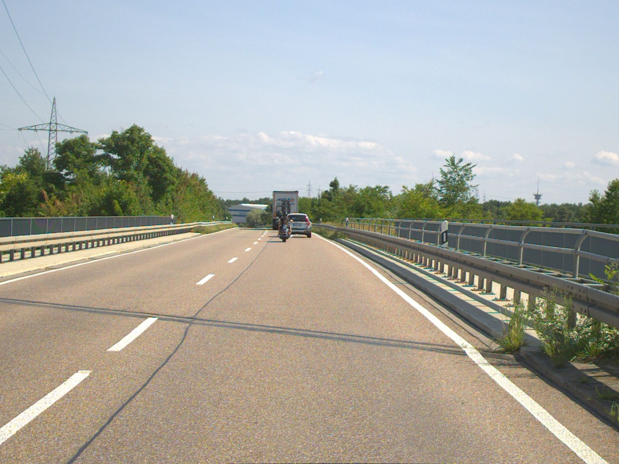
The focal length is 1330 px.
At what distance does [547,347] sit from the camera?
1434 centimetres

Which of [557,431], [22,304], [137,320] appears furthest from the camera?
[22,304]

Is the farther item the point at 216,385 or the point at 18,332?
the point at 18,332

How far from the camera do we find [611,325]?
493 inches

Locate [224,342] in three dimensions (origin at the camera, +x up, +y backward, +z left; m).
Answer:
(-1.29, -15.61, 1.00)

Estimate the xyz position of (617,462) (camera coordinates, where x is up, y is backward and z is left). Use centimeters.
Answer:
(-146, -840, -196)

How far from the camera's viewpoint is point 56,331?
55.0 feet

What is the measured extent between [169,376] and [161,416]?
94.6 inches

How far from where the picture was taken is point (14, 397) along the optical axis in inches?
438

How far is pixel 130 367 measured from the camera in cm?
1315

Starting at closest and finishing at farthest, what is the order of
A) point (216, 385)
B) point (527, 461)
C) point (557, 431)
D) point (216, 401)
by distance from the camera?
point (527, 461), point (557, 431), point (216, 401), point (216, 385)

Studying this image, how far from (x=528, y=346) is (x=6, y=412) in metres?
5.83

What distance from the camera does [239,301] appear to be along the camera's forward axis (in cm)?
2226

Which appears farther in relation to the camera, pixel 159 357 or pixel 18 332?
pixel 18 332

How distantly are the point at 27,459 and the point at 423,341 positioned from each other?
8.02 meters

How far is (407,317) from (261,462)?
11.2m

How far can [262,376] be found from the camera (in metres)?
12.7

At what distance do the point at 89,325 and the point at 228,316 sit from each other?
226 cm

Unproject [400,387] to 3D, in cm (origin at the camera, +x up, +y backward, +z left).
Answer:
(-138, -1180, -81)

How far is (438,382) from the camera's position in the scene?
1209 cm

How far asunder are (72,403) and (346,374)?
2993 millimetres

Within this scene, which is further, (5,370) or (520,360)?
(520,360)

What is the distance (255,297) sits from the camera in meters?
23.5
